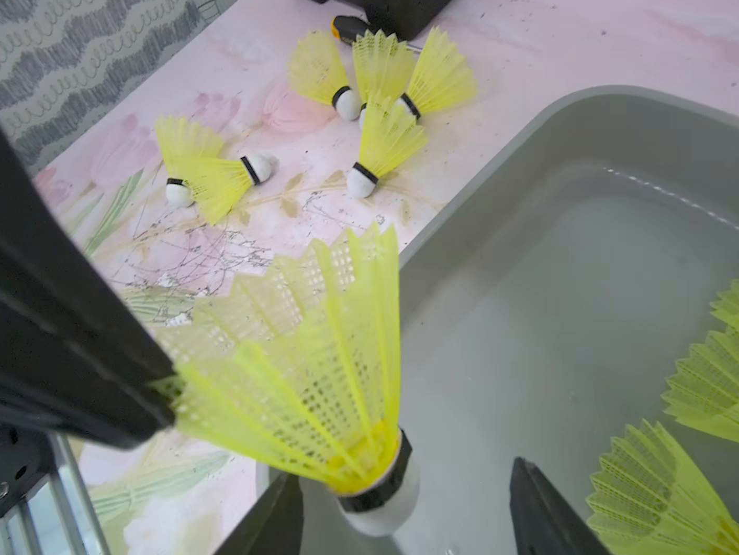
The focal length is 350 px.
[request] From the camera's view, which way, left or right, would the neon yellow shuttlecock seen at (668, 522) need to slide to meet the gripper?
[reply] left
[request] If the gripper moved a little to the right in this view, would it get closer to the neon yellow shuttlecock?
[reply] yes
